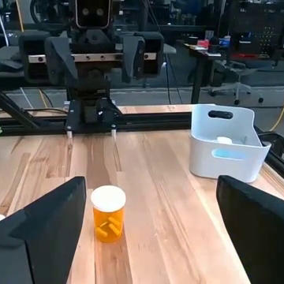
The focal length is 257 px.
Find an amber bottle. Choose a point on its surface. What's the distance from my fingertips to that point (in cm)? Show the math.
Where the fingertips would meet: pixel (157, 186), depth ≈ 10.9 cm
Amber bottle: pixel (108, 213), depth ≈ 32.1 cm
Ahead = object depth - fingertip depth = 32.1 - 10.9 = 21.2 cm
Right of the fingertips ≈ -4.0 cm
Down from the fingertips ≈ 7.0 cm
Straight-line distance = √(ahead² + right² + down²) = √(21.2² + (-4.0)² + 7.0²) = 22.7 cm
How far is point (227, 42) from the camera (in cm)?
238.3
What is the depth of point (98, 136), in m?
0.633
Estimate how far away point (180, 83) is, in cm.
348.8
